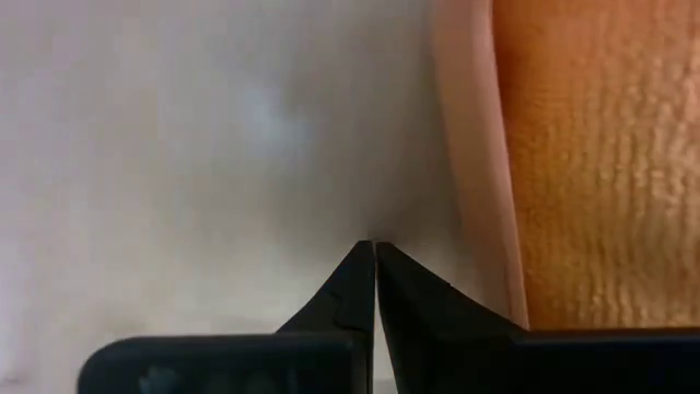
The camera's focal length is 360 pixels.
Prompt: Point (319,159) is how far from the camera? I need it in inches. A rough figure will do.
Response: approx. 4 in

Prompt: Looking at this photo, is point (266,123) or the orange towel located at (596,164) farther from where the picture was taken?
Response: point (266,123)

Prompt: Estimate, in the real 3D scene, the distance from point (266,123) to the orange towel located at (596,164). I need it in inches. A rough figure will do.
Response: approx. 3 in

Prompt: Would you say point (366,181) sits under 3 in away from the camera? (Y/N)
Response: N

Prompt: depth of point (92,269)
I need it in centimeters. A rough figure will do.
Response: approx. 11 cm

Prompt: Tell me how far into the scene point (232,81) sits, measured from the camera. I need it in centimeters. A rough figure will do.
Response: approx. 10 cm

